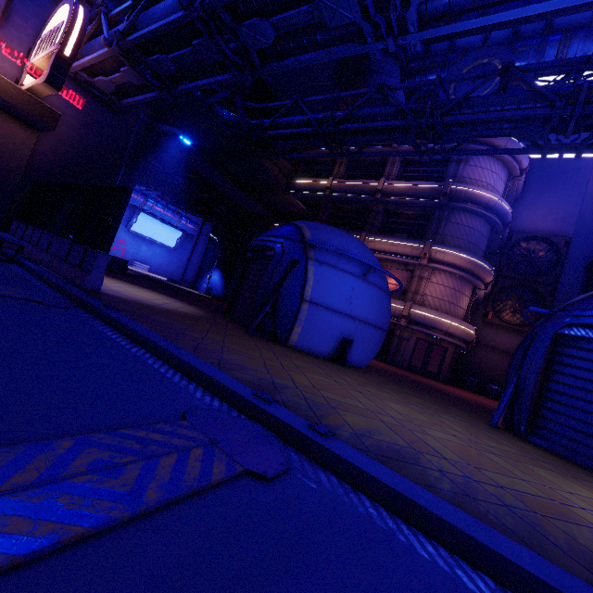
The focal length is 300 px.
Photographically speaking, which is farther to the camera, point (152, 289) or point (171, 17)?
point (152, 289)

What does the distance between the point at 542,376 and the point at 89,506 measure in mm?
10087

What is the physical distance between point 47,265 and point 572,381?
1463 cm

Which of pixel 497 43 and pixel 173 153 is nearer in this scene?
pixel 173 153

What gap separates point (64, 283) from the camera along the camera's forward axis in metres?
6.98

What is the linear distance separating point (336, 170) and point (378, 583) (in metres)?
29.8

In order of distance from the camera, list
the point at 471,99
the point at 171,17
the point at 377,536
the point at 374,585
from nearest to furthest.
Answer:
the point at 374,585 → the point at 377,536 → the point at 171,17 → the point at 471,99

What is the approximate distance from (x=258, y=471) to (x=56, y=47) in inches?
599

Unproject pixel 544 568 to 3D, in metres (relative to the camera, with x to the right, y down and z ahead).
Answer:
(1.71, 1.88, 2.05)

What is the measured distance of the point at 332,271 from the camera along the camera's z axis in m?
10.5

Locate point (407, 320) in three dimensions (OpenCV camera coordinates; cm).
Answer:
(782, 167, 2095)

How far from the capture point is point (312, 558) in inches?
64.2

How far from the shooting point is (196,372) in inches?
152

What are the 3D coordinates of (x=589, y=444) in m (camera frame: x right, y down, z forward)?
(6.83, 3.44, 6.91)

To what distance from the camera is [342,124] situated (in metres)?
15.3

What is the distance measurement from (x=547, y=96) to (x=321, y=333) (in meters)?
11.5

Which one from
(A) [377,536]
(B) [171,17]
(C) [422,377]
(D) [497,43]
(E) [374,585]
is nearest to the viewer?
(E) [374,585]

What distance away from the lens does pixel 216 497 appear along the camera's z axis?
1.84m

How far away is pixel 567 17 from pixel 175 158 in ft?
118

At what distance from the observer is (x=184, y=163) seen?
2314cm

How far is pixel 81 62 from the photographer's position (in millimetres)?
12930

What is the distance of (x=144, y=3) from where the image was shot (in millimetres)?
10148

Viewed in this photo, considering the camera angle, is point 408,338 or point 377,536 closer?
point 377,536
